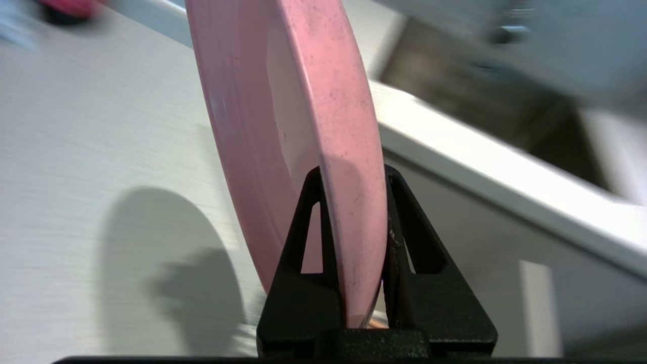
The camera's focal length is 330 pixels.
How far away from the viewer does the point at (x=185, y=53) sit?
449 millimeters

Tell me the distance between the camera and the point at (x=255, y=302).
284 millimeters

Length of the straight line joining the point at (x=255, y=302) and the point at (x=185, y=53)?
353 millimeters

